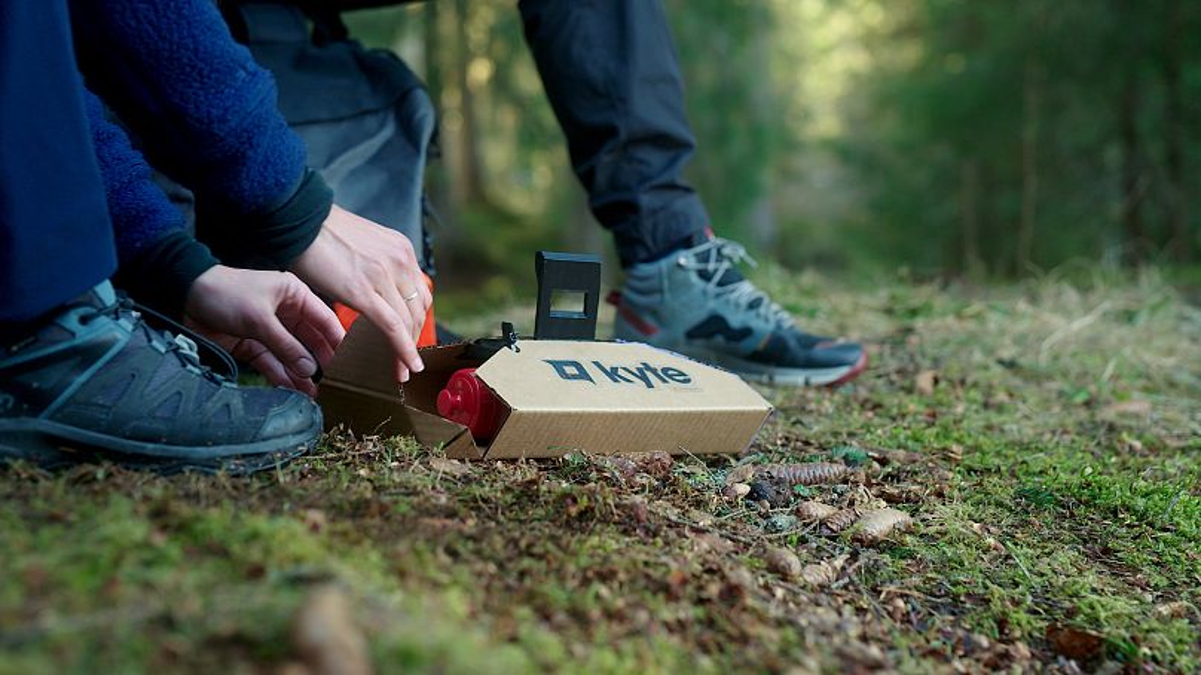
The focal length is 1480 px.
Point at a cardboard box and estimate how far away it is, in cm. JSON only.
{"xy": [546, 397], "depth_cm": 100.6}
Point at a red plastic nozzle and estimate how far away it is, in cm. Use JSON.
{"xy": [470, 405], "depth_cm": 102.9}
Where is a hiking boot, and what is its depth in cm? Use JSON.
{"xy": [726, 321], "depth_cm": 142.0}
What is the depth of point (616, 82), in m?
1.388
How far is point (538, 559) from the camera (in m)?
0.853
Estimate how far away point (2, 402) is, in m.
0.886
